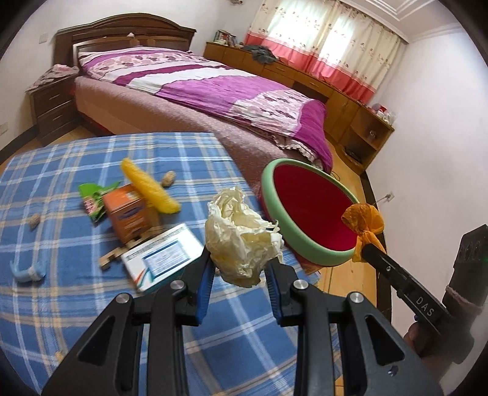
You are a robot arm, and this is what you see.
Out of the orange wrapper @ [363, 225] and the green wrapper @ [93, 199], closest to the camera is the orange wrapper.
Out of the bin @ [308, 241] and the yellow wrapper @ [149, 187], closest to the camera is the yellow wrapper.
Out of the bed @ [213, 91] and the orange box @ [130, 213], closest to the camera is the orange box.
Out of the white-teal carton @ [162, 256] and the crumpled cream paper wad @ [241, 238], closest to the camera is the crumpled cream paper wad.
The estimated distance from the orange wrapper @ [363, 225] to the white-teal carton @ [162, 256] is 22.3 centimeters.
